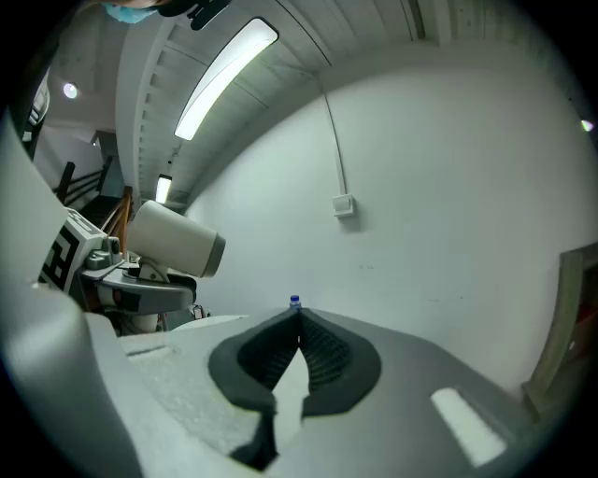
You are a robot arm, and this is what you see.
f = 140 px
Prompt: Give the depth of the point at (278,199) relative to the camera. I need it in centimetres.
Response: 89.8 centimetres

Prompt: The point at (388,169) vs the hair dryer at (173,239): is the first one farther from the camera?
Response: yep

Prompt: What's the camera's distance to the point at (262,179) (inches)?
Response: 40.4 inches

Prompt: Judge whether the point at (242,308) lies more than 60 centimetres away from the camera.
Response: yep

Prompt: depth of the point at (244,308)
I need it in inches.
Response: 41.4 inches

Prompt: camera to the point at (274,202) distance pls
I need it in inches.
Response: 36.3 inches

